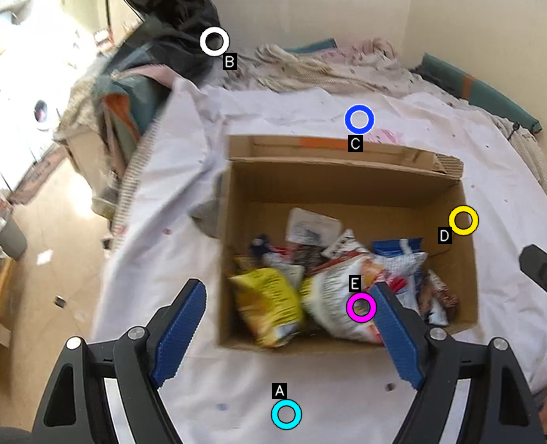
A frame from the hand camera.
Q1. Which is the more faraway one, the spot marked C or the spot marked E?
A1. The spot marked C.

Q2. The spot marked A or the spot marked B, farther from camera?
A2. The spot marked B.

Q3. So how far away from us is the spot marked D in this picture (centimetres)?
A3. 23 centimeters.

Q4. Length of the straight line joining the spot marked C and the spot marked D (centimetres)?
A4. 51 centimeters.

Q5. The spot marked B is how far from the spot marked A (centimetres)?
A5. 102 centimeters.

